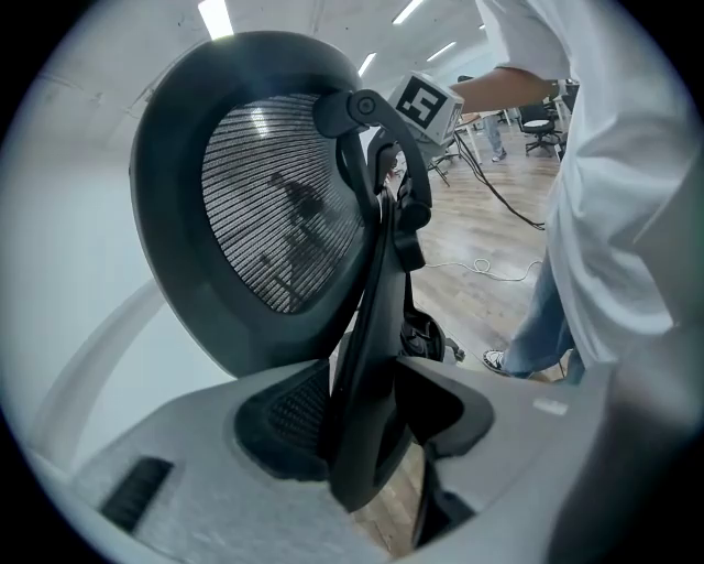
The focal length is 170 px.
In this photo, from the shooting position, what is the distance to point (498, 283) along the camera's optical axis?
101.1cm

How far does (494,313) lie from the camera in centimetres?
91.3

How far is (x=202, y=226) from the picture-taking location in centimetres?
8.6

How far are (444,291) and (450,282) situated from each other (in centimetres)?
9.8

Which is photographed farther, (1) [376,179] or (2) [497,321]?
(2) [497,321]

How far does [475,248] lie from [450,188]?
1.586m

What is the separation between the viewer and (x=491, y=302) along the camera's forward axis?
97.3 centimetres

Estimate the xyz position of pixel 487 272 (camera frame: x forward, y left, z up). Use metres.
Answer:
(1.123, -1.079, 0.063)

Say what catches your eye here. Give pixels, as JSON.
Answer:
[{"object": "backrest", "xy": [275, 198]}]

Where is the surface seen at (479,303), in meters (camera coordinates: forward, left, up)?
(1.026, -0.903, -0.166)

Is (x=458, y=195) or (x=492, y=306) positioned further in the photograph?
(x=458, y=195)

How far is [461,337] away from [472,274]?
55.8 centimetres

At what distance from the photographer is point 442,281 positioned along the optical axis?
1.341 m

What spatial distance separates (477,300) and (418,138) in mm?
1246

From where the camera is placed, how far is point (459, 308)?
1098mm

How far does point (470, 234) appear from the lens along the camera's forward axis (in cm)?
148.6

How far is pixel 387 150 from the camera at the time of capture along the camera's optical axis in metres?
0.219

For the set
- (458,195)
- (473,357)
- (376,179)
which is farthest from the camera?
(458,195)
